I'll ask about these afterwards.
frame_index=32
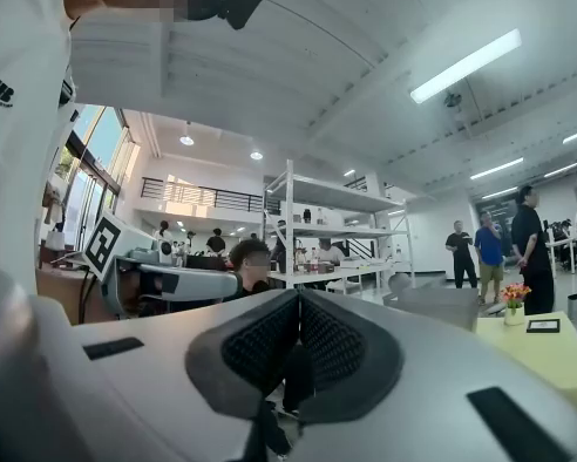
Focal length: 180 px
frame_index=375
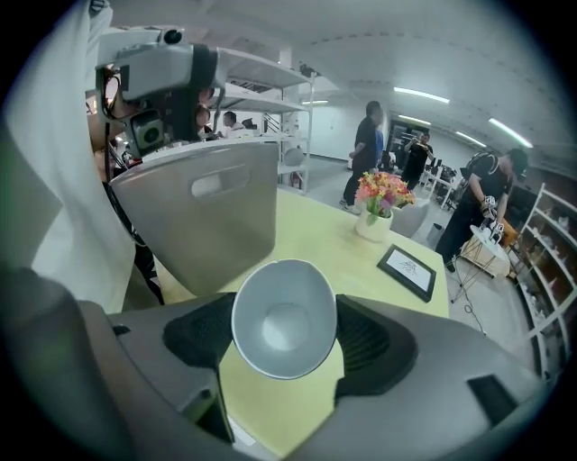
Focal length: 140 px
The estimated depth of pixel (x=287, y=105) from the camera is 1.3 m.
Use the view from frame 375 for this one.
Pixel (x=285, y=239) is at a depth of 0.4 m.
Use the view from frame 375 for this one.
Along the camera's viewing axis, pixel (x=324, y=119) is 4.7 m out.
